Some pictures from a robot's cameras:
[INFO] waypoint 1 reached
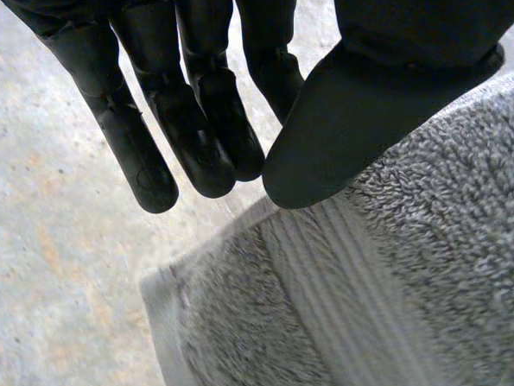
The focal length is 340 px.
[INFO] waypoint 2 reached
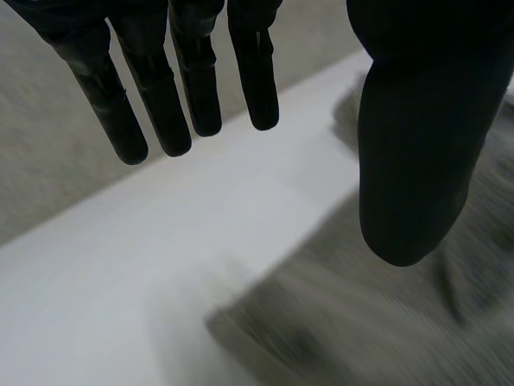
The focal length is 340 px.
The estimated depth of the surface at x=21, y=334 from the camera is 378 mm.
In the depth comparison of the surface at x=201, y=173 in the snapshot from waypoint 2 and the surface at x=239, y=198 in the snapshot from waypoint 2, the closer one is the surface at x=239, y=198 in the snapshot from waypoint 2.
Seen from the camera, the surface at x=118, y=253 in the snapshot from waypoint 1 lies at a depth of 666 mm.
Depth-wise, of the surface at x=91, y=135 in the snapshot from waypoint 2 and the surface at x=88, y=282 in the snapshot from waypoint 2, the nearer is the surface at x=88, y=282 in the snapshot from waypoint 2.
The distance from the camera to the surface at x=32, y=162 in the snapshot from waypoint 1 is 676 mm.
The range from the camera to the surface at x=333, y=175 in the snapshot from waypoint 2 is 463 mm.
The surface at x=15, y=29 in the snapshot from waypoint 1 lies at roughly 741 mm from the camera.
